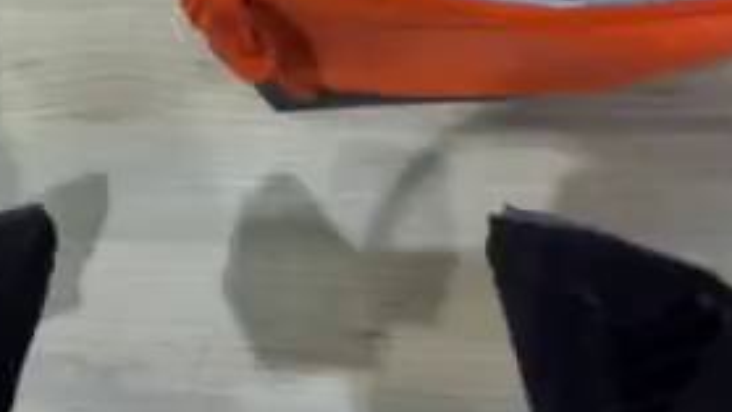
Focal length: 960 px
The estimated depth of the orange bag at pixel (465, 27) from the camera is 0.26 m.
The estimated depth of the spot at (85, 19) from the camera is 0.36 m.
The estimated depth of the spot at (308, 300) from the camera is 0.35 m.
The estimated depth of the spot at (326, 19) from the camera is 0.27 m.
The estimated depth of the spot at (407, 59) from the camera is 0.29 m.
The estimated depth of the spot at (499, 30) from the camera is 0.25 m.
From the lens, the spot at (187, 179) is about 0.36 m away.
The actual distance between the orange bag at pixel (465, 27) and the spot at (499, 30) is close to 0.01 m.
